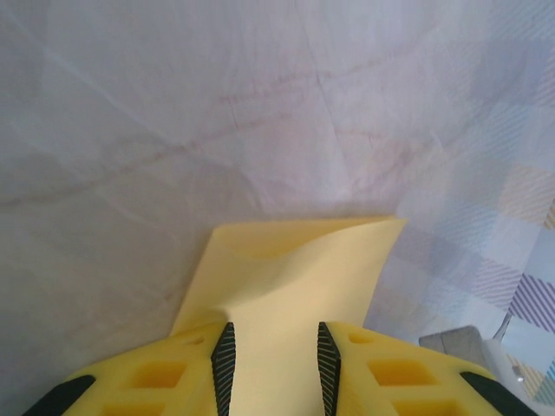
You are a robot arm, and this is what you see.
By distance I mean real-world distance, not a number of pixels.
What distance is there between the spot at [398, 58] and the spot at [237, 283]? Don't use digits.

Eight centimetres.

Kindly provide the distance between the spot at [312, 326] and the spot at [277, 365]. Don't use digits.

Two centimetres.

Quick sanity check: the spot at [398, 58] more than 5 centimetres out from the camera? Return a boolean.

True

